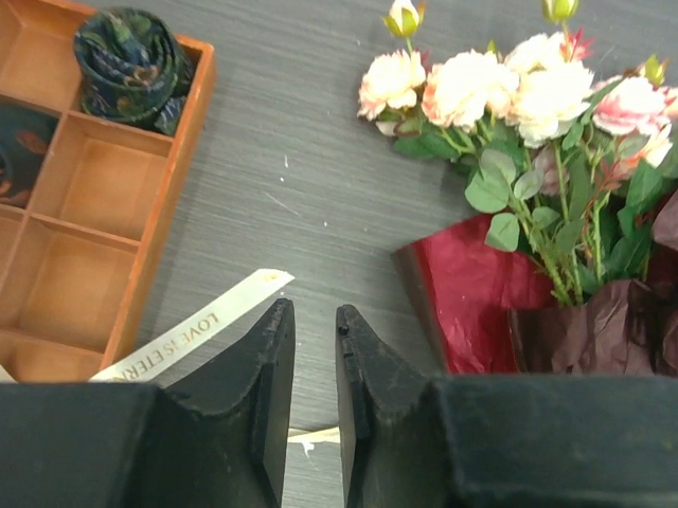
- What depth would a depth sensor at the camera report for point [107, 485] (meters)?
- about 0.029 metres
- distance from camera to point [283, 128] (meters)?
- about 0.418 metres
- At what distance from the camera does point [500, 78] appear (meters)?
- about 0.367 metres
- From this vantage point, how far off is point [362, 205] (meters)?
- about 0.419 metres
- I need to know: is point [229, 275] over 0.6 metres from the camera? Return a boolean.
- false
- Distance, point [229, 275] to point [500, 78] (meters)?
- about 0.271 metres
